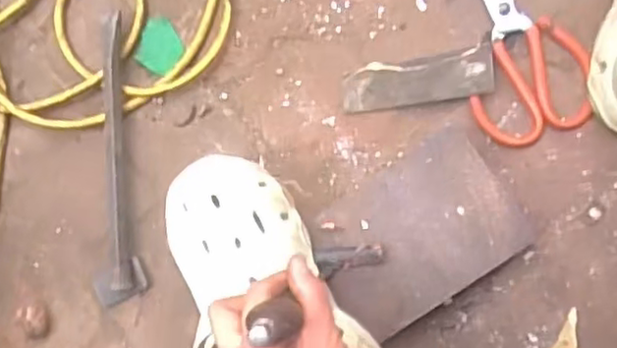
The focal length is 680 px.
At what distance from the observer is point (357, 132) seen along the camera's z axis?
2.038 feet

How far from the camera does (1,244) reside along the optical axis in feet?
2.307

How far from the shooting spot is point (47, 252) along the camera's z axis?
0.695 metres

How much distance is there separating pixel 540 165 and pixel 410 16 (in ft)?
0.572

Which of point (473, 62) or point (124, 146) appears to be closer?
point (473, 62)

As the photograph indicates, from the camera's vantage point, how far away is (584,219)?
1.886 feet

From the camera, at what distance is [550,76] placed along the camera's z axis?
1.896ft

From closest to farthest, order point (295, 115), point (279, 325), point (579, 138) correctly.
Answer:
point (279, 325) → point (579, 138) → point (295, 115)

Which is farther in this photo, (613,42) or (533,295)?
(533,295)

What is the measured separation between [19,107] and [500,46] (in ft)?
1.526

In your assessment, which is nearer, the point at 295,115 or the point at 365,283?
the point at 365,283

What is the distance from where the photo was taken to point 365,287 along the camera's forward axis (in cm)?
56.3

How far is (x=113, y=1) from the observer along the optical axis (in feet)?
2.212

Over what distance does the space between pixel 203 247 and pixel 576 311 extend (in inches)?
12.51

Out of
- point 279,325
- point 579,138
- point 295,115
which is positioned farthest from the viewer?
point 295,115

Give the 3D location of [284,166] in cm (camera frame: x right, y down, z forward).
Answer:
(-2.3, -0.7, 64.3)

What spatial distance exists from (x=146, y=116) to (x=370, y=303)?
281 mm

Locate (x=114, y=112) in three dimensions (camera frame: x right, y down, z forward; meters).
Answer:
(-0.185, -0.059, 0.657)

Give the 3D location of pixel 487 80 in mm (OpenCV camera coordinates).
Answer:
(153, -80, 579)

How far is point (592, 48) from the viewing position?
56.4 centimetres

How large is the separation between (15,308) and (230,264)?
0.986 feet

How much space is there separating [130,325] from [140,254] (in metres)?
0.075

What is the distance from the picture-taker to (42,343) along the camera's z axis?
70.0 centimetres
